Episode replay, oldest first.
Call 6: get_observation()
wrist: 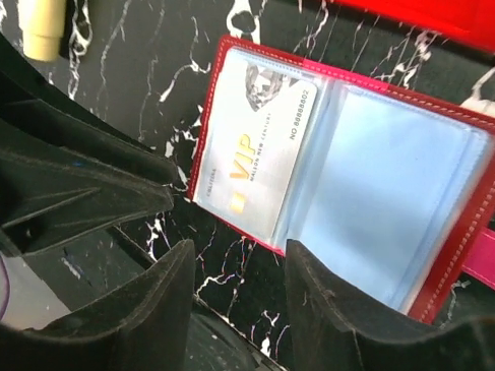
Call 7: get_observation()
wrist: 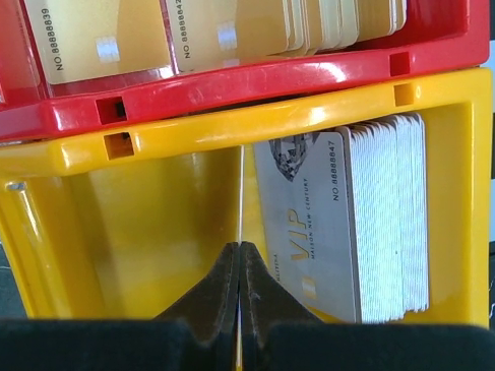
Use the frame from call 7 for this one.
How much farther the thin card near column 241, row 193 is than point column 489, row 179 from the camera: 6 cm.
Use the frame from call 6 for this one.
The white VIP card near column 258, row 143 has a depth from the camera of 21 cm.
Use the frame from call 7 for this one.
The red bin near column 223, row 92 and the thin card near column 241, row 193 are 9 cm apart.
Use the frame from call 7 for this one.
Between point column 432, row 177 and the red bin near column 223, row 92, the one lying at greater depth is point column 432, row 177.
